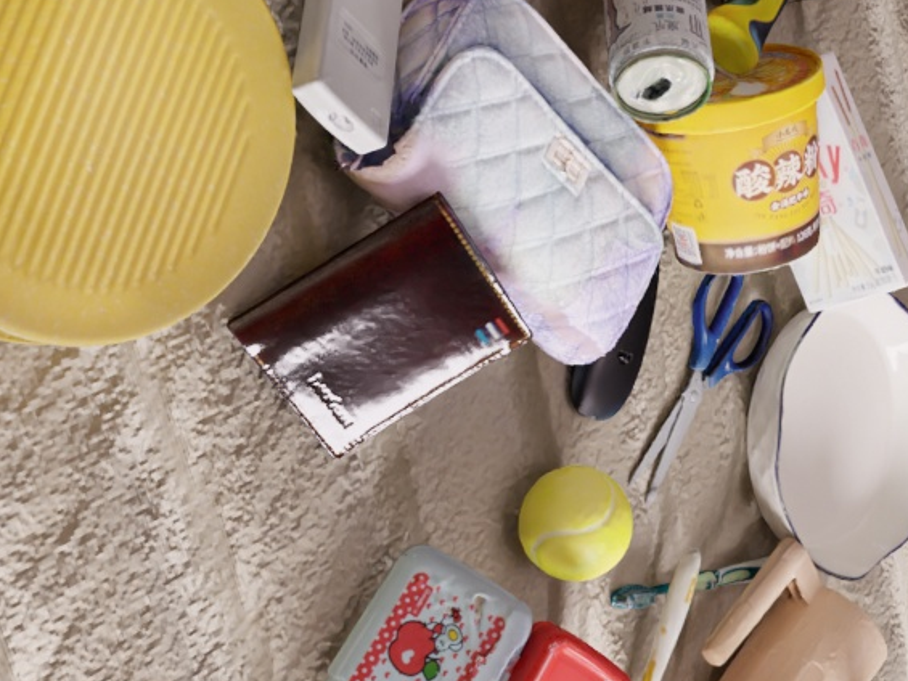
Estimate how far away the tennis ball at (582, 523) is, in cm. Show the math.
Opposite edges: (576, 464), (576, 583)
Actual span across the view ≈ 6.8 cm
Apparent span = 583 − 464 = 119 px
Focal length ≈ 1470 px
Depth = focal length × actual span ÷ apparent span = 1470 × 6.8 ÷ 119 = 84.0 cm
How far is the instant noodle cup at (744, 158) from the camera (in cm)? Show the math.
Opposite edges: (768, 45), (767, 269)
Actual span across the view ≈ 13.7 cm
Apparent span = √((768 − 767)² + (269 − 45)²) = 224 px
Depth = focal length × actual span ÷ apparent span = 1470 × 13.7 ÷ 224 = 89.9 cm
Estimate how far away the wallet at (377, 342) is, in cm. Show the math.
Opposite edges: (278, 392), (484, 264)
Actual span across the view ≈ 12.1 cm
Apparent span = √((484 − 278)² + (392 − 264)²) = 243 px
Depth = focal length × actual span ÷ apparent span = 1470 × 12.1 ÷ 243 = 73.2 cm
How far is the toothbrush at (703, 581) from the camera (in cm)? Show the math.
Opposite edges: (608, 599), (760, 569)
Actual span across the view ≈ 10.3 cm
Apparent span = √((760 − 608)² + (599 − 569)²) = 155 px
Depth = focal length × actual span ÷ apparent span = 1470 × 10.3 ÷ 155 = 97.7 cm
